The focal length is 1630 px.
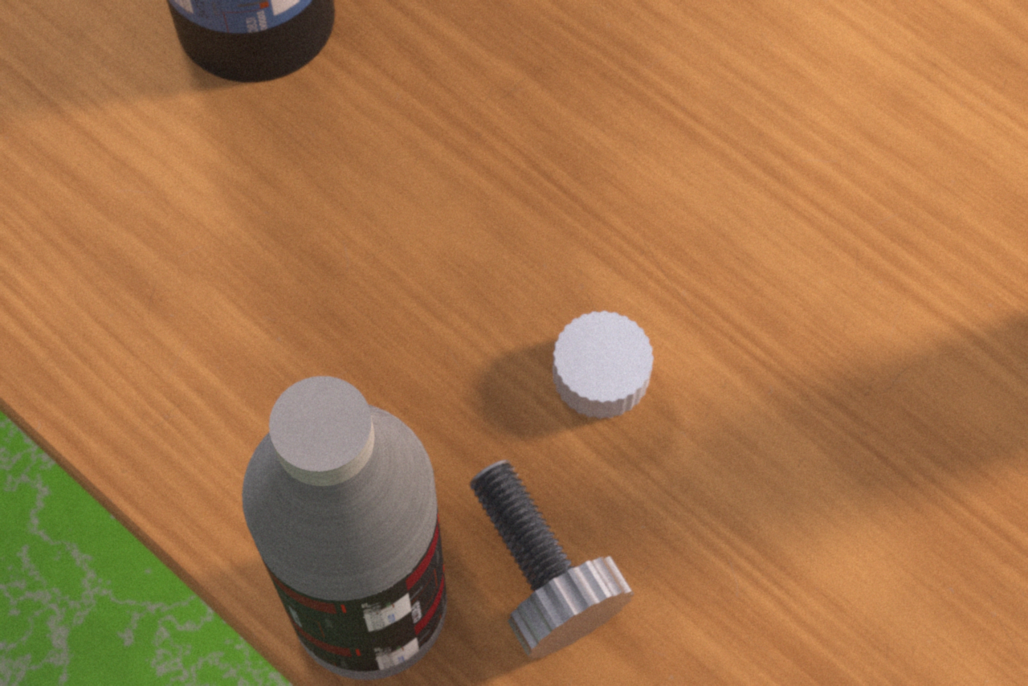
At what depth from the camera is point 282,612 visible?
0.657 metres

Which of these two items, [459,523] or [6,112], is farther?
[6,112]

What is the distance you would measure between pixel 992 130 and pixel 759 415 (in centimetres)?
18.4

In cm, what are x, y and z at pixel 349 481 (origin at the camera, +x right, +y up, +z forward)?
(-5.0, -4.2, 49.2)

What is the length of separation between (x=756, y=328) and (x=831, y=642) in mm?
140

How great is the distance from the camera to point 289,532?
50.9 cm

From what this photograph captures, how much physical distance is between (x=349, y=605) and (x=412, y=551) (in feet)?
0.111

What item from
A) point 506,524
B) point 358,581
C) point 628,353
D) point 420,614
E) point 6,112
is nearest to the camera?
point 358,581

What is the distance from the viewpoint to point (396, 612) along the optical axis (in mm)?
569

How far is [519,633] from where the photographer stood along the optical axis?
62.8 centimetres

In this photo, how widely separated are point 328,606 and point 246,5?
0.949 ft

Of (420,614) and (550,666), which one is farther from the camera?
(550,666)

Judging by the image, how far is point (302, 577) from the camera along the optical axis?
1.706ft

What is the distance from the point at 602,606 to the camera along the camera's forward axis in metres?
0.622

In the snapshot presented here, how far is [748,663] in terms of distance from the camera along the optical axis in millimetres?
650

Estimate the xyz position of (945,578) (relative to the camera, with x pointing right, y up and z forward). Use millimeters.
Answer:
(176, -96, 665)

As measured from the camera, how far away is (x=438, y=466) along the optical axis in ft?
2.241
